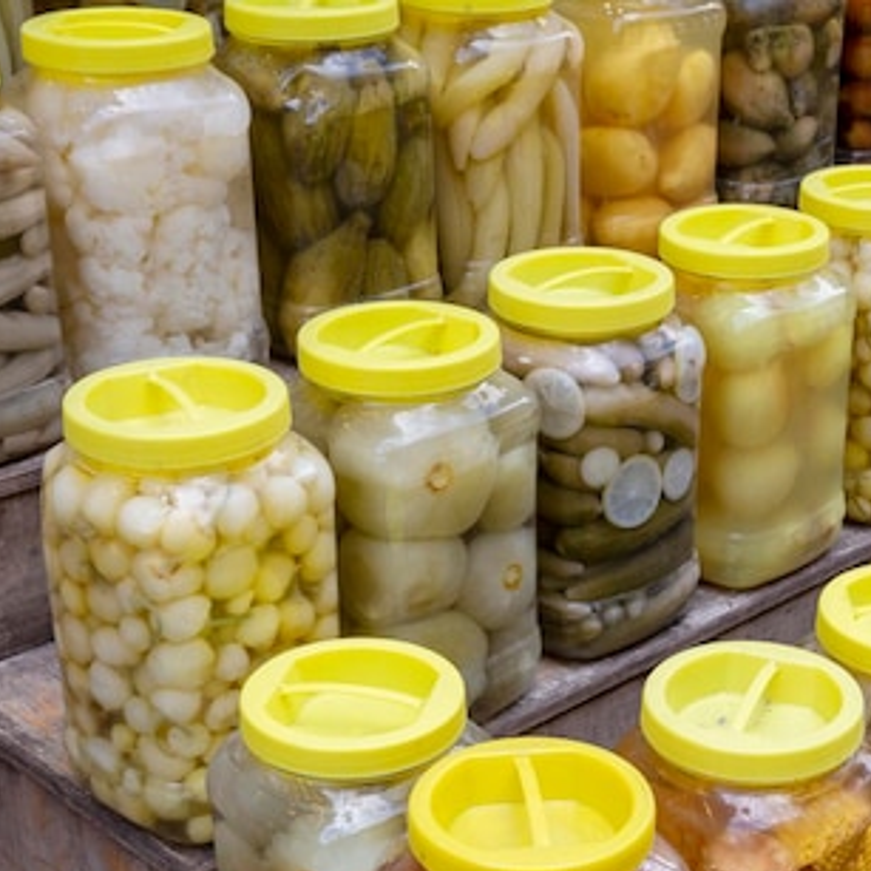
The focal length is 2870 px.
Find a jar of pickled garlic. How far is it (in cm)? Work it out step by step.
Pixel: (180, 568)
Endpoints: (146, 824), (202, 358)
Apparent size = √((202 − 146)² + (824 − 358)²) = 469 px
Real size ≈ 23.4 cm
Distance from the camera = focal length × real size ÷ apparent size = 2870 × 23.4 ÷ 469 = 143.2 cm
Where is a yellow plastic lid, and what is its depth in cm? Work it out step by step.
Pixel: (531, 821)
Endpoints: (407, 821), (653, 821)
Apparent size = 653 − 407 = 246 px
Real size ≈ 11.5 cm
Distance from the camera = focal length × real size ÷ apparent size = 2870 × 11.5 ÷ 246 = 134.2 cm
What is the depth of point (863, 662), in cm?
147.9
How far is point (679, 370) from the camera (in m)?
1.609
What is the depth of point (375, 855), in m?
1.365
